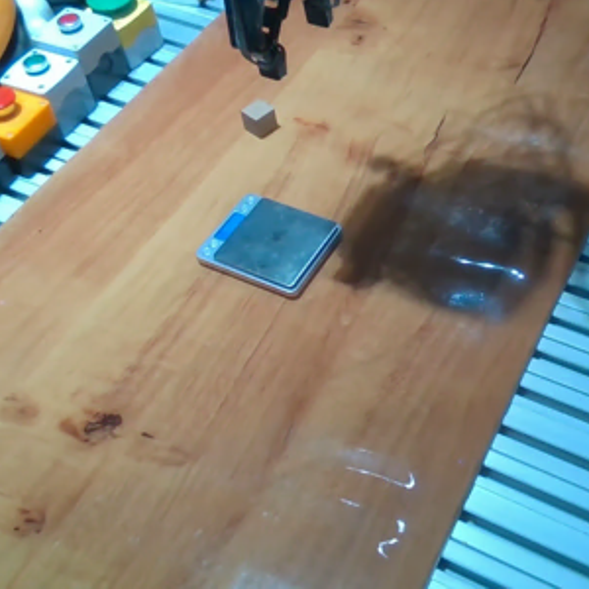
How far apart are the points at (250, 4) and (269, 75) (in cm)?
8.5
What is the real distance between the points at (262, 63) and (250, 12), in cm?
6.8
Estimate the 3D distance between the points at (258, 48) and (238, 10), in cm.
3.5
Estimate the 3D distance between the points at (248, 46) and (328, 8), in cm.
12.0
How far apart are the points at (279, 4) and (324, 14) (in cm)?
9.8
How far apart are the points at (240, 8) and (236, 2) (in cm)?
0.6
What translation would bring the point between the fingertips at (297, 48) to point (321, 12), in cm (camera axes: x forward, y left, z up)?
1.5, -2.1, 3.7
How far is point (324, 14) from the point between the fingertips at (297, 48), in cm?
4.5
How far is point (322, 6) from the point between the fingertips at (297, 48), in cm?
4.8
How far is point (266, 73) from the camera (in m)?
0.808
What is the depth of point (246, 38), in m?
0.772
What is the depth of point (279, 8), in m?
0.771
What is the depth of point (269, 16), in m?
0.775
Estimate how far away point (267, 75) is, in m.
0.809
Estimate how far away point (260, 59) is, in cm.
79.8
